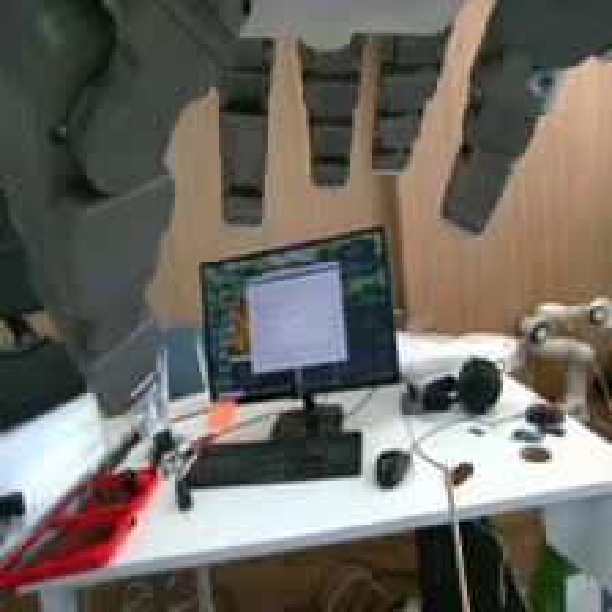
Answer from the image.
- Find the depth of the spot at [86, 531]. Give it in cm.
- 77.8 centimetres.
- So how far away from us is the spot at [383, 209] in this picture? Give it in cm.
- 263.6 centimetres.
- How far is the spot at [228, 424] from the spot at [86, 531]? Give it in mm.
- 382 millimetres.
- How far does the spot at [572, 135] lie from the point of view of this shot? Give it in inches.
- 99.3 inches.
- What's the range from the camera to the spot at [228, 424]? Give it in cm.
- 105.9 centimetres.
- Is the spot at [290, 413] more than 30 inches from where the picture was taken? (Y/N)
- Y.
